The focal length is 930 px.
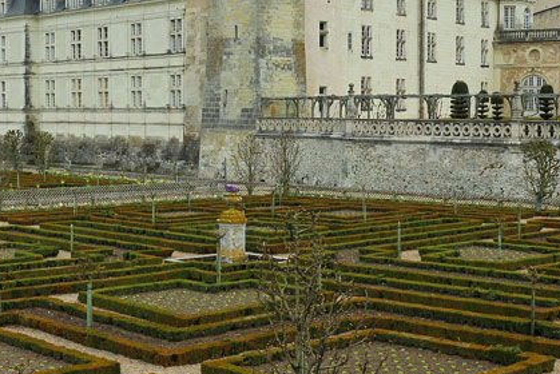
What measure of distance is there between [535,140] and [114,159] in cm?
2227

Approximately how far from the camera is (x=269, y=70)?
3634cm

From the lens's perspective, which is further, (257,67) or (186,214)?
(257,67)

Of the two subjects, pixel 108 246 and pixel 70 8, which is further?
pixel 70 8

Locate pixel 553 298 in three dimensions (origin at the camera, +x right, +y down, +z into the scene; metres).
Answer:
(4.44, 1.80, 14.94)

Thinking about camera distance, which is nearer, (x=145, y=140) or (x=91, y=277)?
(x=91, y=277)

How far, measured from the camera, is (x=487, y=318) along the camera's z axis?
13634 millimetres

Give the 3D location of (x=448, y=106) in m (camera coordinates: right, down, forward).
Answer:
(8.76, -4.21, 47.77)

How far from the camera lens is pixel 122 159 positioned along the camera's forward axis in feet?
143

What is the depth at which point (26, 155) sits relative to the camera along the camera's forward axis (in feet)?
156

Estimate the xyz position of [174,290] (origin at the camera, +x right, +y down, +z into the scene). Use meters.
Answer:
(-1.86, 1.82, 16.54)

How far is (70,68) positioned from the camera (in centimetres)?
4677

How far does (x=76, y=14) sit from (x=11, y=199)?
18.2 meters

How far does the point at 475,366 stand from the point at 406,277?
193 inches

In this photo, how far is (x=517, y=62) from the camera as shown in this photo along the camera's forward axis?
48.7 m

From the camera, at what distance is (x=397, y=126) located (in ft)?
109

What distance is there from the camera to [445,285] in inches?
630

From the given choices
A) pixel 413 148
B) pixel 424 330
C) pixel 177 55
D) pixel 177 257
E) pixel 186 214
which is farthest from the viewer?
pixel 177 55

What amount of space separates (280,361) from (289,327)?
14.6ft

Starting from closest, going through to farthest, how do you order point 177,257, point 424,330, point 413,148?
point 424,330 → point 177,257 → point 413,148

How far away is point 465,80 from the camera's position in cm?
4683

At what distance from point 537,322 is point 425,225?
9.93 meters

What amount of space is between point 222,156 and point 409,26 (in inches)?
470
